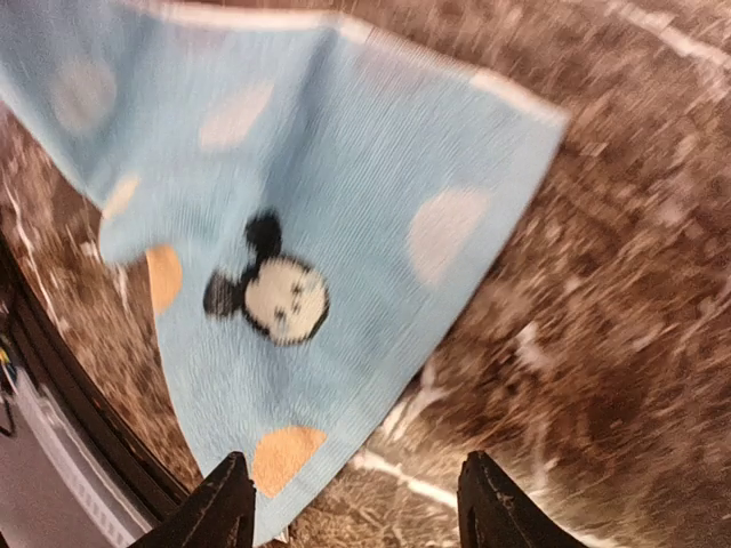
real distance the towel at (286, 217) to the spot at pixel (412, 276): 0.06 m
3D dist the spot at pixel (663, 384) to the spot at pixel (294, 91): 0.20 m
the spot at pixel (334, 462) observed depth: 0.16 m
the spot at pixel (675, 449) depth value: 0.11 m
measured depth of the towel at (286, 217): 0.17 m
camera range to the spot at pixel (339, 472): 0.16 m
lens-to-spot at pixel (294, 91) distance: 0.17 m
